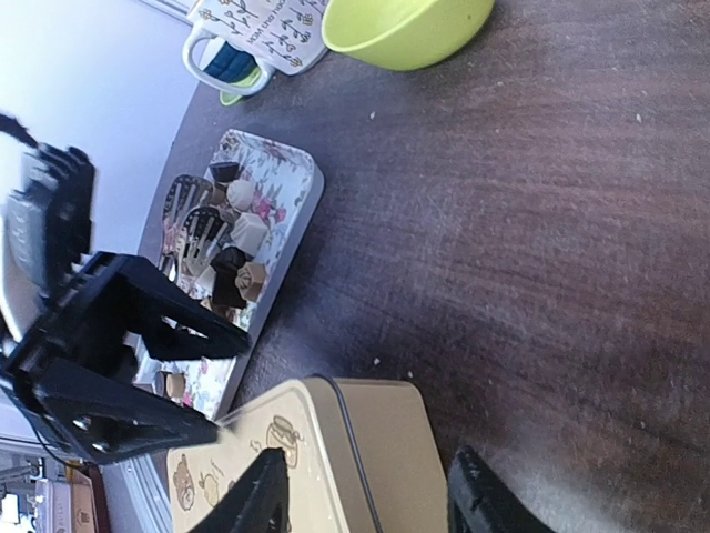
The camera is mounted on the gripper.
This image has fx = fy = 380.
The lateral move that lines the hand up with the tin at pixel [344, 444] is 7 millimeters left.
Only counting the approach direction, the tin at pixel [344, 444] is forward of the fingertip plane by 18 millimeters.
